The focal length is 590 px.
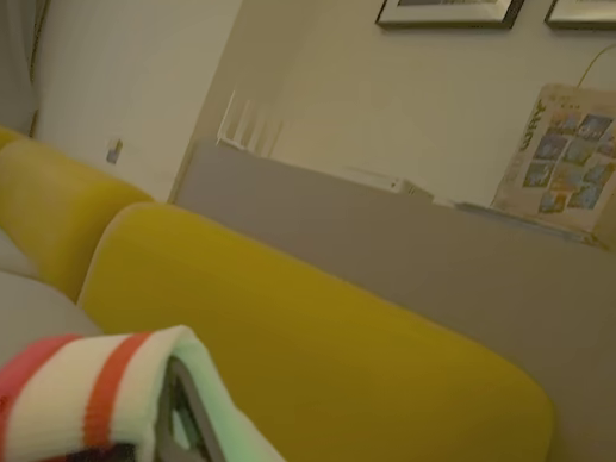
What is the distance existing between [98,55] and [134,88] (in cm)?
46.4

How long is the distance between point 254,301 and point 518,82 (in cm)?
90.2

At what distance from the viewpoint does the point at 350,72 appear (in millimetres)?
1990

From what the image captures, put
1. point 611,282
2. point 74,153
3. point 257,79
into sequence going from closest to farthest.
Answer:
1. point 611,282
2. point 257,79
3. point 74,153

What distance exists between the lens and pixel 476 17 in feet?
5.77

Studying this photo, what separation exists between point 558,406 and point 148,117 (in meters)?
1.66

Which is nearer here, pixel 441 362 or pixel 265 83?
pixel 441 362

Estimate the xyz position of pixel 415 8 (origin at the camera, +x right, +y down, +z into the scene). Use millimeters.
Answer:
(285, -625, 1895)

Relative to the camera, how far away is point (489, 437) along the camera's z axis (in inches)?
33.54

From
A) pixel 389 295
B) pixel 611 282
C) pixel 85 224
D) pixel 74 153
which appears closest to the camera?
pixel 611 282

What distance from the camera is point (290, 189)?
4.993ft

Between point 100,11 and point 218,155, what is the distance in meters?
1.43

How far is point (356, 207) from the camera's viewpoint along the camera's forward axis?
4.508 ft

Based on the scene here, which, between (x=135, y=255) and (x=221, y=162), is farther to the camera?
(x=221, y=162)

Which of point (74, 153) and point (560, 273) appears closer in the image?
point (560, 273)

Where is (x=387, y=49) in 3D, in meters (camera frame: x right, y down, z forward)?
(0.216, -0.524, 1.919)

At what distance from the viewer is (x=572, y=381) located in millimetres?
1010

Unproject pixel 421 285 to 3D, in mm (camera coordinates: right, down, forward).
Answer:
(204, 107, 1220)

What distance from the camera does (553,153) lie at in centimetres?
133.1

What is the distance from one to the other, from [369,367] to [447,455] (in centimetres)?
15.6

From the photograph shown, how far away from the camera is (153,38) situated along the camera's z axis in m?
2.31

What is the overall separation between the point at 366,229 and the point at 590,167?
0.40 meters

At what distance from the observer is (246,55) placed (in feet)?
6.68
